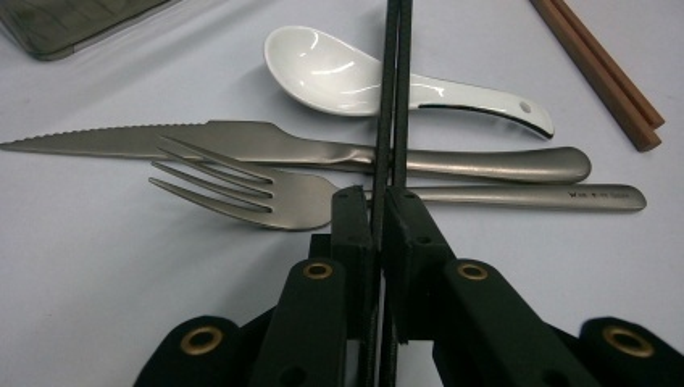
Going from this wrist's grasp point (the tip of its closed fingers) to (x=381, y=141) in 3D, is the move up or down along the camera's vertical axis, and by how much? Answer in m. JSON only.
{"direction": "up", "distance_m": 0.028}

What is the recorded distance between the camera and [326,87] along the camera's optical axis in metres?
0.145

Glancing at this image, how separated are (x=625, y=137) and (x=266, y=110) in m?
0.174

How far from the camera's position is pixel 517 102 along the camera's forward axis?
0.157 metres

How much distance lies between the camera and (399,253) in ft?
0.256

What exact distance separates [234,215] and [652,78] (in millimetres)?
242

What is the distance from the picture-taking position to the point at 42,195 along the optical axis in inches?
4.70

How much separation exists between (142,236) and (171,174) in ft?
0.081

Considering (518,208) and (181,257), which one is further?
(518,208)

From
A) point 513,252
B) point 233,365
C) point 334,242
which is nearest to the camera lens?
point 233,365

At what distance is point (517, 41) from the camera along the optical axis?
0.202m

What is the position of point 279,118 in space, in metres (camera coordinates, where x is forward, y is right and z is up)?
(0.150, -0.027, 0.032)

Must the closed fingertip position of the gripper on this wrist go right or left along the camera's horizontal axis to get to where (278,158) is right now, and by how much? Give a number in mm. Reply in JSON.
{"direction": "left", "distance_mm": 34}

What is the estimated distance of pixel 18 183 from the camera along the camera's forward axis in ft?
0.396

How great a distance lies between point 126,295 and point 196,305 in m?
0.021

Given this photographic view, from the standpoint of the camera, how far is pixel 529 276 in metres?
0.126

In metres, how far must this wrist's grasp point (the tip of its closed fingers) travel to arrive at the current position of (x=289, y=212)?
0.030

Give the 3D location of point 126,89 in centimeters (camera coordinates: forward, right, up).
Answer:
(14.7, -9.1, 4.4)

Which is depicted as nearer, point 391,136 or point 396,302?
point 396,302

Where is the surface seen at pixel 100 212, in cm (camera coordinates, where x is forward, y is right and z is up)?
(11.9, -8.3, -0.6)

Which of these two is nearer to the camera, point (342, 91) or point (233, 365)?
point (233, 365)

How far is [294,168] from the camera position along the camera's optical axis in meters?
0.136

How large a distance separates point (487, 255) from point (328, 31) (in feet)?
0.446

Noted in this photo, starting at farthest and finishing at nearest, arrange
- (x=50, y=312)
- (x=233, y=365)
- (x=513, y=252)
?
(x=513, y=252) > (x=50, y=312) > (x=233, y=365)

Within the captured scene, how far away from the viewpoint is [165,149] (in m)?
0.133

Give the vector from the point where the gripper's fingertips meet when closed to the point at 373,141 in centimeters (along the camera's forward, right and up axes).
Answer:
(3.7, 0.4, 3.0)

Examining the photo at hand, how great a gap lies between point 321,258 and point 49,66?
0.158m
